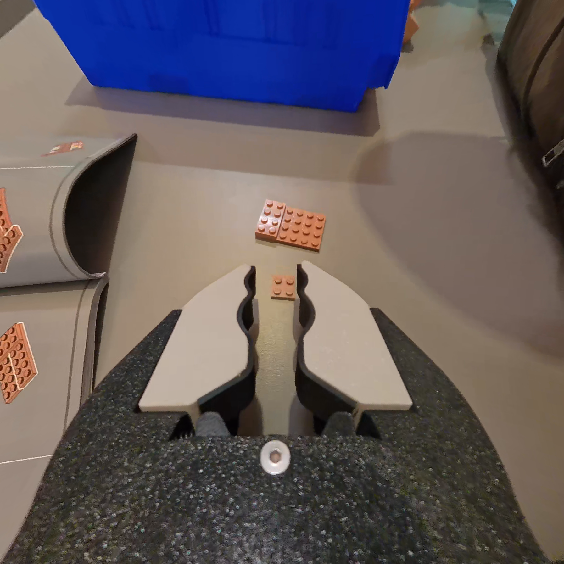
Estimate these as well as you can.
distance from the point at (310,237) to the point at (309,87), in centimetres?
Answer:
Best guess: 15.4 centimetres.
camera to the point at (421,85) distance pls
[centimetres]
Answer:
It's roughly 28.5 centimetres from the lens.
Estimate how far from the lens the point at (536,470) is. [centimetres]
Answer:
Looks like 13.6 centimetres.
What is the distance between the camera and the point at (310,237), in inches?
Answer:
It's about 7.4 inches away.
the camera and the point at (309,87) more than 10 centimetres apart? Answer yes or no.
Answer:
yes
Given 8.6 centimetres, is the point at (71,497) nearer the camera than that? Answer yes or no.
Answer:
yes
